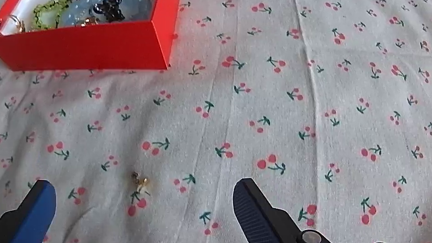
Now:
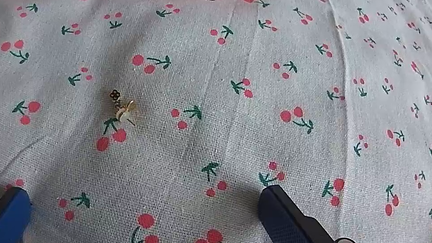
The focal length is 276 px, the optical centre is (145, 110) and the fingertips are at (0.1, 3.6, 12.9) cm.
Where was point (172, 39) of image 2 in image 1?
[168, 123]
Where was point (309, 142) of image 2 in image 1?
[283, 181]
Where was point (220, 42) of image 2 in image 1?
[205, 116]
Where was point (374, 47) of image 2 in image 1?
[348, 68]
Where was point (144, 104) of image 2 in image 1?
[155, 179]
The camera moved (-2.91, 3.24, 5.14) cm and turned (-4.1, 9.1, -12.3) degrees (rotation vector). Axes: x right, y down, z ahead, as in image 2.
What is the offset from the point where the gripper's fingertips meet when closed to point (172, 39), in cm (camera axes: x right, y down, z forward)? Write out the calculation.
Same point in image 1: (168, 123)
Lens distortion: small
Without the rotation = (168, 123) rotated by (4.1, -9.1, 12.3) degrees = (123, 103)
Shift in y = 103 - 39 = 64 px
Pixels from centre = 103 - 110 = -7 px
Depth = (focal length * move down - pixels from centre * move ahead) / shift = (276 * 3.24 - (-7) * 5.14) / 64 = (894.24 - (-35.98)) / 64 = 930.22 / 64 = 14.5 cm
Right of the camera: about 1.5 cm
Down from the camera: about -3.9 cm
From the fingertips = (right, down, depth) - fingertips = (1.5, -3.9, 14.5) - (0.1, 3.6, 12.9) = (1.4, -7.5, 1.6) cm
Between the fingers? no
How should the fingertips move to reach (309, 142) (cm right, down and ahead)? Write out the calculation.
Same point in image 1: (283, 181)
Lens distortion: too large to triangulate
Depth by eye: about 11.6 cm
Right of the camera: about 8.0 cm
Down from the camera: about 1.5 cm
From the fingertips = (right, down, depth) - fingertips = (8.0, 1.5, 11.6) - (0.1, 3.6, 12.9) = (7.9, -2.1, -1.3) cm
Between the fingers? no
